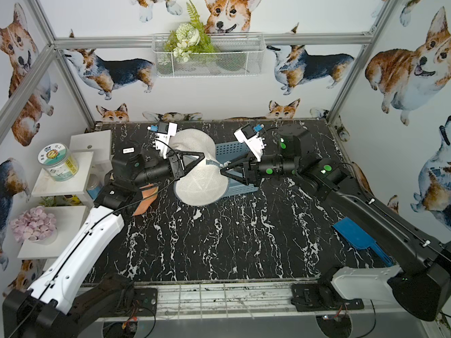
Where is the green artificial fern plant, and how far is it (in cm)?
(190, 38), 78.9 cm
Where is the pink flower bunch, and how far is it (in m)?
(35, 224), 0.642 m
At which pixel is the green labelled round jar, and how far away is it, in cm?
(59, 163), 70.6 cm
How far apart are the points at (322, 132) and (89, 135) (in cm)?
103.6
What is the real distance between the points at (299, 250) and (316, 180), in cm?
45.2
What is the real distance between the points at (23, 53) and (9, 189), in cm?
42.4
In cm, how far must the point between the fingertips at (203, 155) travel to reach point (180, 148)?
6.3
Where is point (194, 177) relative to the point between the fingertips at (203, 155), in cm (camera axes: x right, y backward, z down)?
-2.4, -1.4, 5.9
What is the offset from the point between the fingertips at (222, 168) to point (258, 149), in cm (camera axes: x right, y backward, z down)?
8.3, 5.4, -5.0
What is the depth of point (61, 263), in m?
0.432
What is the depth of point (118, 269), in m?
0.815
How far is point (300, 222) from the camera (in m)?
0.910
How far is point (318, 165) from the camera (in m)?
0.542
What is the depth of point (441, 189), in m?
0.716
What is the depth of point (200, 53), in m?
0.849
